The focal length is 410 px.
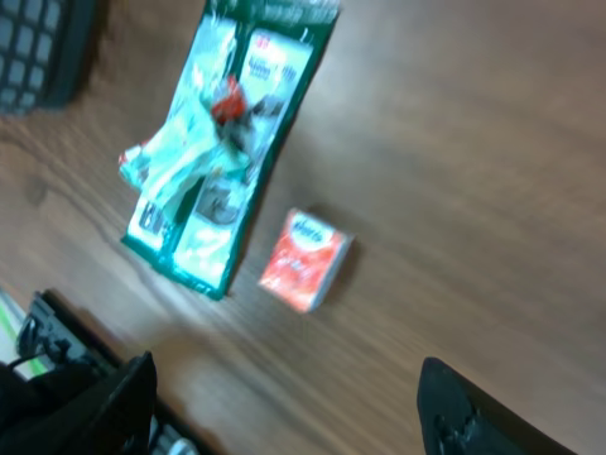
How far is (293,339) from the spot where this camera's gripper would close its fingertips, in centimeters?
29.1

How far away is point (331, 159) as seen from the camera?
0.358m

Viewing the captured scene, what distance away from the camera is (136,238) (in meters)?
0.438

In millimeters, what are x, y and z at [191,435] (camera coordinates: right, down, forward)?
(-120, 222, 431)

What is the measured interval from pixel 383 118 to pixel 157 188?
21.6 cm

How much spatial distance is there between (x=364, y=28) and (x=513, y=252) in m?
0.214

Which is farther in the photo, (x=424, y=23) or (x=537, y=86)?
(x=424, y=23)

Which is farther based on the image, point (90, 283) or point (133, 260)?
point (90, 283)

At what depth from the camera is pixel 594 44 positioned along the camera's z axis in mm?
281

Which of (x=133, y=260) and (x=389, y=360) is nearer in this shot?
(x=389, y=360)

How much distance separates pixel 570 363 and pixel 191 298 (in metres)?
0.332

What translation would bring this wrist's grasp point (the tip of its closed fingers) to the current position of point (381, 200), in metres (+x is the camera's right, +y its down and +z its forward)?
(0.069, -0.057, 0.246)

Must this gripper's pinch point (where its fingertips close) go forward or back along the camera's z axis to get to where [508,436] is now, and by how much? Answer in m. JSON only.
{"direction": "back", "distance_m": 0.033}

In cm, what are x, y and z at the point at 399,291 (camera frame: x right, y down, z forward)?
(7.8, 5.2, 33.7)

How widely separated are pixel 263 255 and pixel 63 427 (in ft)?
1.074

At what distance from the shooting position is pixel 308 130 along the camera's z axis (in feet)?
1.200

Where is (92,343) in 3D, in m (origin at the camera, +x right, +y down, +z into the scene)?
(-0.250, 0.137, 0.474)

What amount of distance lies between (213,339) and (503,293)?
270 mm

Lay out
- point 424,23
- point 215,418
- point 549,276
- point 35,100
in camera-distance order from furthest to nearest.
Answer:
point 35,100, point 215,418, point 424,23, point 549,276

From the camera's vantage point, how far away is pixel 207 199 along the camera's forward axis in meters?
0.398

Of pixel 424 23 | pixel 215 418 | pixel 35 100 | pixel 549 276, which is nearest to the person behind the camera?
pixel 549 276

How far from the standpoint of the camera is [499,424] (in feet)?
0.212

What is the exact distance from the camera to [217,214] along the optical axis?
0.392 metres

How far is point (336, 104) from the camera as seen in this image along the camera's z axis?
1.163 ft

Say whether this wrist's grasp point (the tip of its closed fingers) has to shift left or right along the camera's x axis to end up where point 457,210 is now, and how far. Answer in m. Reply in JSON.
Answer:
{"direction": "right", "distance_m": 0.122}

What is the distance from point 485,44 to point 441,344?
0.229m

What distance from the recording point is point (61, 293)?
0.513 m
